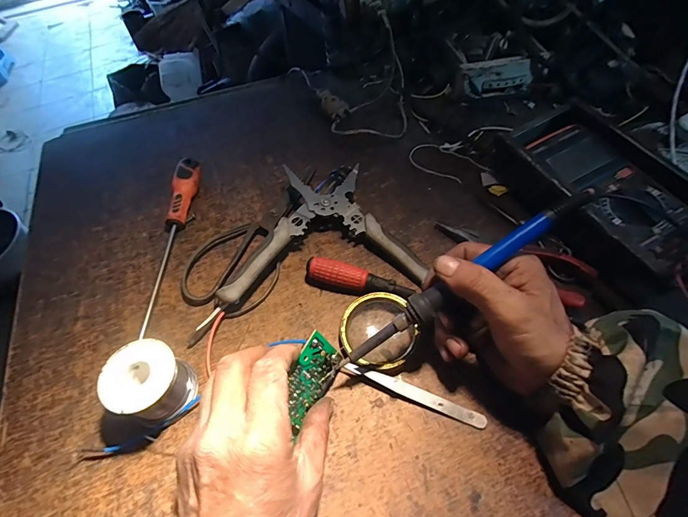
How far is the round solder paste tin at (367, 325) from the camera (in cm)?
32.0
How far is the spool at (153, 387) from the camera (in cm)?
28.5
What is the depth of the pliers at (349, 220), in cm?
38.2
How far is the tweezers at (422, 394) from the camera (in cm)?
29.3
